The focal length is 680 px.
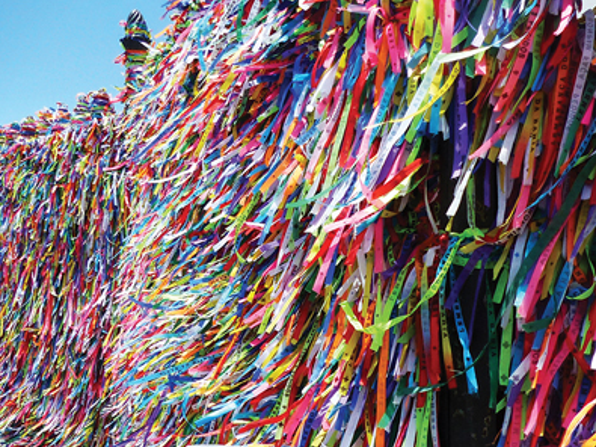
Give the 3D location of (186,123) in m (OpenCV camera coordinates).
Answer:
(-0.39, -0.35, 2.34)

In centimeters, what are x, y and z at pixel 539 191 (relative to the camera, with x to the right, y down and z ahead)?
(37, -5, 106)

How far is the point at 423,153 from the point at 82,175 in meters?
3.38

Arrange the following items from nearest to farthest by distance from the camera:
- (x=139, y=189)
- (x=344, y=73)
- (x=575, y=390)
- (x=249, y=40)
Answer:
(x=575, y=390)
(x=344, y=73)
(x=249, y=40)
(x=139, y=189)

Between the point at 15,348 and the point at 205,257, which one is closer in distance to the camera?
the point at 205,257

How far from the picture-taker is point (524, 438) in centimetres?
106

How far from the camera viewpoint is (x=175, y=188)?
2369 millimetres

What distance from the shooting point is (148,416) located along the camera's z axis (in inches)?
97.3

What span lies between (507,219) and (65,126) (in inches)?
158

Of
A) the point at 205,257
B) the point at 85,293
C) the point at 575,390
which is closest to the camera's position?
the point at 575,390

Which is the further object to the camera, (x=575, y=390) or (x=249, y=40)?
(x=249, y=40)

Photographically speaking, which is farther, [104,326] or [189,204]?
[104,326]

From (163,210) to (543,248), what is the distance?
169 centimetres

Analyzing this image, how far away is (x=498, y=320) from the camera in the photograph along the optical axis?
1144 mm

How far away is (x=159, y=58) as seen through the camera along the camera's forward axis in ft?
9.68

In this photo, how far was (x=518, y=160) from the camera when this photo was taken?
42.0 inches

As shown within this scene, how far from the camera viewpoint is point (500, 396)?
1.17 metres

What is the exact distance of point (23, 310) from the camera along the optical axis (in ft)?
16.1

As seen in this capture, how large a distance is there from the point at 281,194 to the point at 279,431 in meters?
0.54

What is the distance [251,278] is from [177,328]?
1.60 ft

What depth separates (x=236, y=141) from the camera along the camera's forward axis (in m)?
1.97

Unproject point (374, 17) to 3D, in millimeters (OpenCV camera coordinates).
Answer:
(141, -377, 1249)

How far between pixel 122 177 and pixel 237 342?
2182 mm
